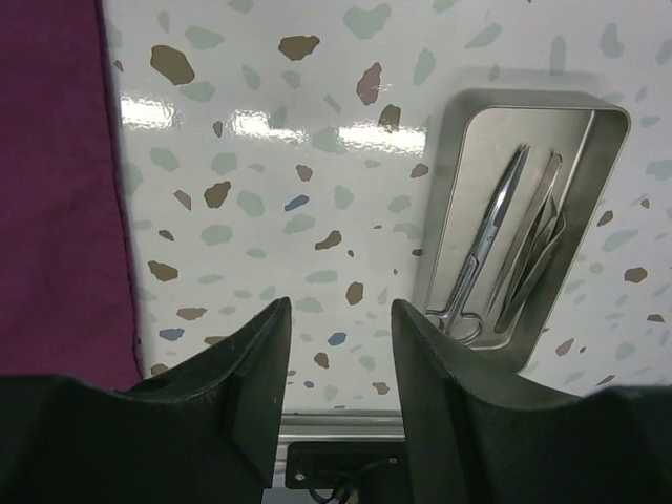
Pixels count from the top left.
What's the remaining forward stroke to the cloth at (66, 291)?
7.0 cm
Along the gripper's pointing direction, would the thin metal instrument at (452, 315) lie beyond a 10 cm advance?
Nope
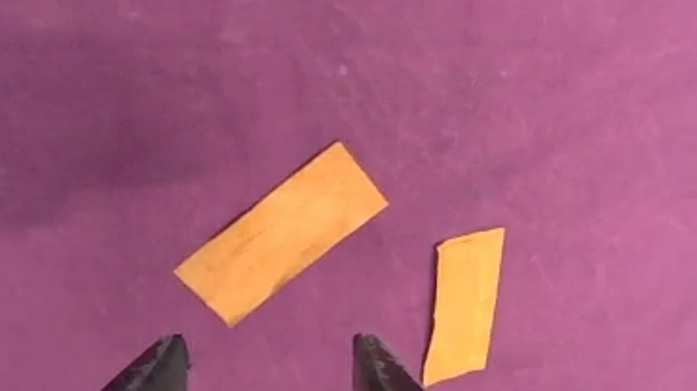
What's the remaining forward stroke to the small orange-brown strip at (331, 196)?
6.0 cm
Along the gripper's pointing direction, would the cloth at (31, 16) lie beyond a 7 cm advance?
Nope
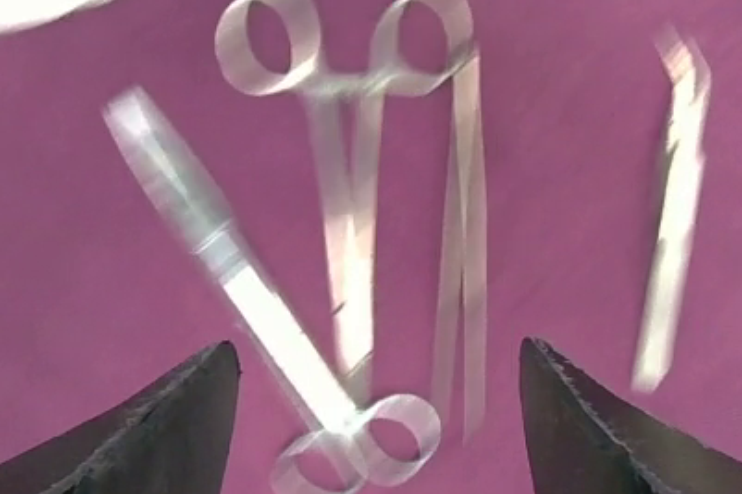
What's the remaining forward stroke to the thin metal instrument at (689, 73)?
9.5 cm
